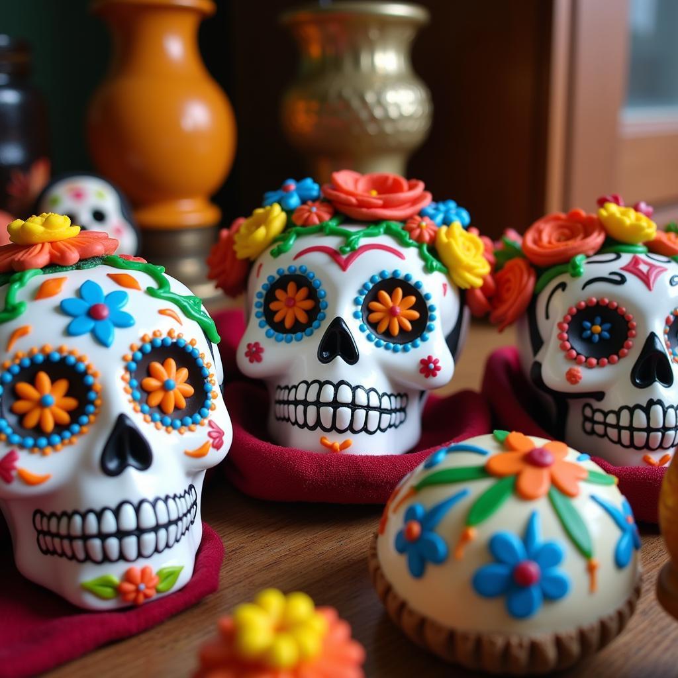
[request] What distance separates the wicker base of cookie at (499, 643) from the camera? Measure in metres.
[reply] Around 0.354 metres.
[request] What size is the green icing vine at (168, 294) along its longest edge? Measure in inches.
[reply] My estimate is 1.7 inches.
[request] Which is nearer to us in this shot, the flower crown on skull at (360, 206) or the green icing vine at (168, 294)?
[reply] It looks like the green icing vine is nearer.
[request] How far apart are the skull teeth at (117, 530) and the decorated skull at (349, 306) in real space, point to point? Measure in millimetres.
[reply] About 123 millimetres, straight-line.
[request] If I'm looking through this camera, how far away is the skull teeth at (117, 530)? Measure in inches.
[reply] The skull teeth at (117, 530) sits about 15.0 inches away.
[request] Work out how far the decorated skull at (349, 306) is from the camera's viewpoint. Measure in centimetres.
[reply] I'd say 45.7 centimetres.
